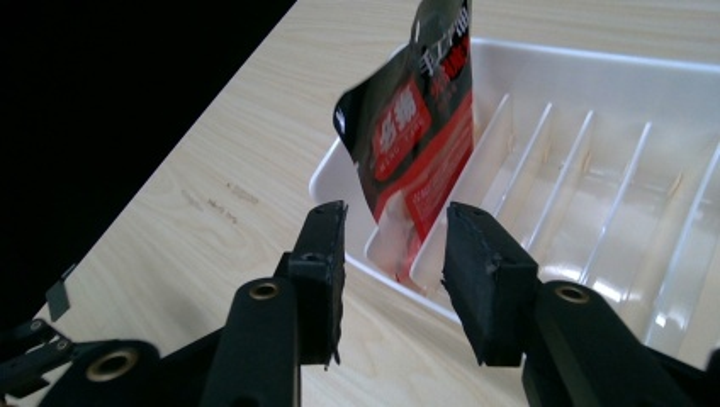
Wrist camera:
Estimate the camera's range to the tray near [595, 77].
The depth is 184 mm.
How far away does the point at [228, 180] sit from the point where this was shot?
It's 375 mm away.
What's the z-distance of the packet near [416, 134] from the camera?
Looks like 171 mm.
Distance between the tray near [595, 77] and the packet near [416, 134] please
It's about 99 mm.
So is the point at [527, 168] further from the camera than 400 mm, would you say? Yes or no?
no
Find the depth of the point at [252, 138].
Approximately 391 mm.
